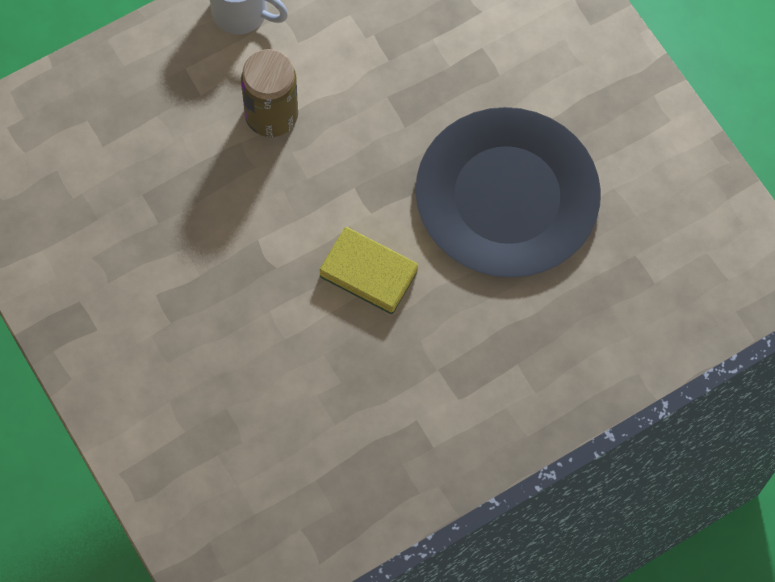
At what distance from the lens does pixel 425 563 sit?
2154 millimetres

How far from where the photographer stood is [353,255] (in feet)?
8.116

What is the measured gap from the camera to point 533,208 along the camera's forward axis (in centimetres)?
252.3

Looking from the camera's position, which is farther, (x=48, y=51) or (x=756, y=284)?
(x=48, y=51)

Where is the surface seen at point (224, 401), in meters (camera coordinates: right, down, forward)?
(-0.196, 0.133, 2.429)

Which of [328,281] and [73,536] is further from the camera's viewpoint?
[73,536]

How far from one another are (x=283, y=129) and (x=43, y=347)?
15.94 inches

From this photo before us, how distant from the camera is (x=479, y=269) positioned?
248.0cm

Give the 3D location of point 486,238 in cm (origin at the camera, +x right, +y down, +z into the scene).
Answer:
(12.3, -6.5, 250.7)

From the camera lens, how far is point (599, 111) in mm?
2577

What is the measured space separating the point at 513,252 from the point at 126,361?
494mm

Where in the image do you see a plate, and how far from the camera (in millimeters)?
(508,191), 2530 millimeters

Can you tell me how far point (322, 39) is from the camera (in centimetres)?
260.7

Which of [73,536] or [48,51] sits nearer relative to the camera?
[73,536]

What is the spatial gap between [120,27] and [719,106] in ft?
4.077

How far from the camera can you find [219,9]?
255.8 centimetres

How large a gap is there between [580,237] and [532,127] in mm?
161

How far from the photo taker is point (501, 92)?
8.480ft

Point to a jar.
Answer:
(270, 93)
